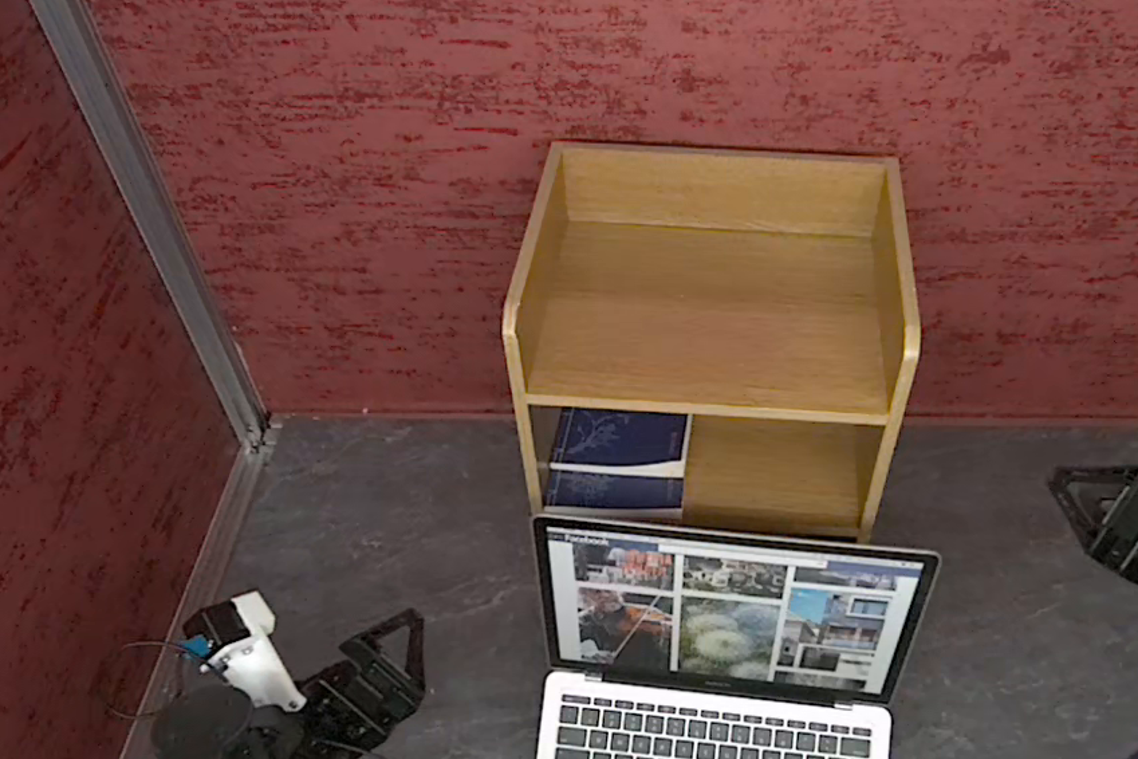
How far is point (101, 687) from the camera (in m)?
0.964
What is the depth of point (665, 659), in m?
0.831
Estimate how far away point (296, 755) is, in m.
0.634
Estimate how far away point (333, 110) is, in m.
0.950
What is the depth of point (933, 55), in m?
0.908
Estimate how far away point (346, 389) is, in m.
1.238
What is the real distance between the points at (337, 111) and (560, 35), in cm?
23.9
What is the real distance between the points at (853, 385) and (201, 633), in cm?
52.4
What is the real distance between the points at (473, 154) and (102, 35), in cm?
34.5
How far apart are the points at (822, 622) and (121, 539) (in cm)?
72.7
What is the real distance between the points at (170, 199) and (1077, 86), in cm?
92.2
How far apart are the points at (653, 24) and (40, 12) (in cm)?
53.9
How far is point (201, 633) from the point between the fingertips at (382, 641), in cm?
14.2
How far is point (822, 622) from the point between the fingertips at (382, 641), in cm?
34.6
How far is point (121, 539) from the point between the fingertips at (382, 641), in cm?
42.4
